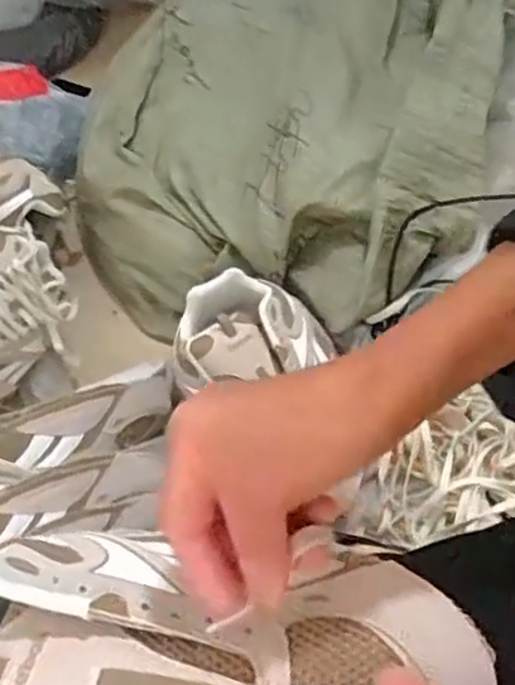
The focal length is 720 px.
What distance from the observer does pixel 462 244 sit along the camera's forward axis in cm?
70.3

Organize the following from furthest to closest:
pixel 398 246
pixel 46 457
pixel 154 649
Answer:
pixel 398 246
pixel 46 457
pixel 154 649

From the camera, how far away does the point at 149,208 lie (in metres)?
0.794

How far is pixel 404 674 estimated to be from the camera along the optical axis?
0.894 ft

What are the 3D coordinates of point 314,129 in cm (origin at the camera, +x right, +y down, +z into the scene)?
(6.4, -23.5, 77.2)

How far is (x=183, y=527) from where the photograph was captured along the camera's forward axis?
0.895 ft

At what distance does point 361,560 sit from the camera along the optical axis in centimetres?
33.0

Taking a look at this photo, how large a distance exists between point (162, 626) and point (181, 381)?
429mm

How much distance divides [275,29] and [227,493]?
74.0 cm

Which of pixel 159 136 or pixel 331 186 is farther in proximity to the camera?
pixel 159 136

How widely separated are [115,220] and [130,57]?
0.225m

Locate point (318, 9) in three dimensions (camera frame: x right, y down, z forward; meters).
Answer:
(0.076, -0.408, 0.850)

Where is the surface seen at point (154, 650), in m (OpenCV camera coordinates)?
(-0.039, 0.119, 0.296)

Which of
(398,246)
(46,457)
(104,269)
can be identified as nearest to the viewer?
(46,457)

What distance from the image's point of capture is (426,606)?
0.303 m

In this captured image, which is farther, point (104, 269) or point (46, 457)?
point (104, 269)

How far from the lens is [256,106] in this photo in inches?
33.02

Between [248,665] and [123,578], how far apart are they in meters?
0.063

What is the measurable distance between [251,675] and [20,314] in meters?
0.512

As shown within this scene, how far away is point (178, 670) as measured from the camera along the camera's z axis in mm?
291

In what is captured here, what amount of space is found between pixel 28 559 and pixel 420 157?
1.909 ft

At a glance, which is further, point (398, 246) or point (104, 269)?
point (104, 269)

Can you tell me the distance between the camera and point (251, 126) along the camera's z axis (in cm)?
83.1
